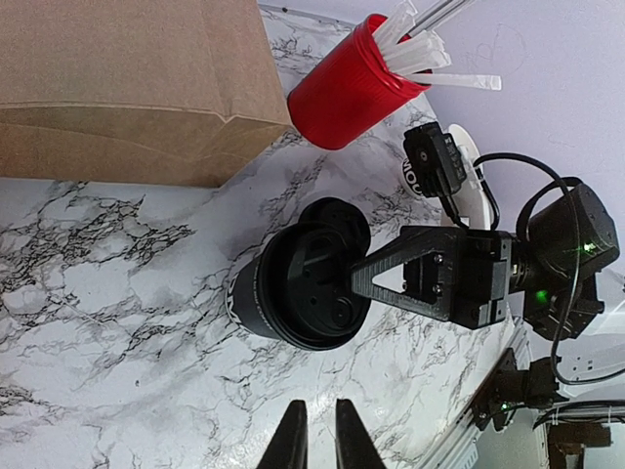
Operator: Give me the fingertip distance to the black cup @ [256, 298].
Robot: 4.5 inches.
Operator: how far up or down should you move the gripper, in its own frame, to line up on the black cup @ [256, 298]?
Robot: 1.1 inches down.
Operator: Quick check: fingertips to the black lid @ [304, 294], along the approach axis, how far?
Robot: 4.1 inches.
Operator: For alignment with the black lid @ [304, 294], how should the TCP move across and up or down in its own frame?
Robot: 0.4 inches left and 1.0 inches down.
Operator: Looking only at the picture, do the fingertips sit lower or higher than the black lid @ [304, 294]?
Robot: Lower.
